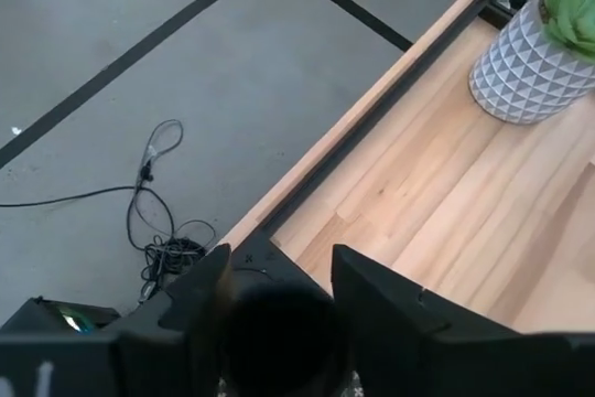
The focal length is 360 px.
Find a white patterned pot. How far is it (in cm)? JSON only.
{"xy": [529, 77], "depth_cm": 42.8}
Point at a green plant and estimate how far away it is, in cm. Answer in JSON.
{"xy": [583, 23], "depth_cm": 36.7}
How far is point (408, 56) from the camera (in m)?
0.52
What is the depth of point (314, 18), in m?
1.64
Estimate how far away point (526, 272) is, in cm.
43.2
